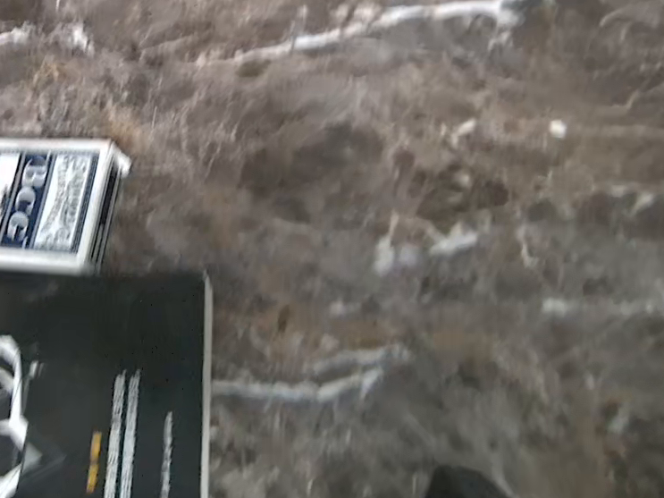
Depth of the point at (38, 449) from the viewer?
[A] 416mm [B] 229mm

B

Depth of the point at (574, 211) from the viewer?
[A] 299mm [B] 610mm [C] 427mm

A

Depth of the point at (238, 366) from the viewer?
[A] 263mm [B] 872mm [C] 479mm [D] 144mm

A

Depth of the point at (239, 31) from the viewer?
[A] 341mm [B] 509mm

A

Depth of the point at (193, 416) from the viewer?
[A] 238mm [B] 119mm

A

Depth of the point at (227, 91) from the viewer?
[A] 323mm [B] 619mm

A

